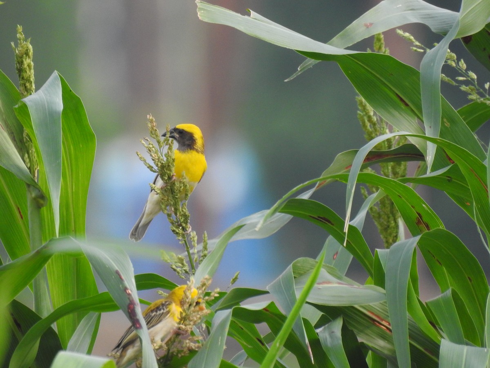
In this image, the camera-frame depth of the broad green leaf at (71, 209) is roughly 88.8 centimeters.
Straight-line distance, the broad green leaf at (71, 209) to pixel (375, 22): 42.1 centimeters.
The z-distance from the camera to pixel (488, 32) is 95.5 centimeters.
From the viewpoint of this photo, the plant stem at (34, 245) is 85.2 centimeters away.
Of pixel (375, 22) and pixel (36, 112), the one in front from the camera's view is pixel (36, 112).
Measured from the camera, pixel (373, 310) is 84.8 centimeters away.
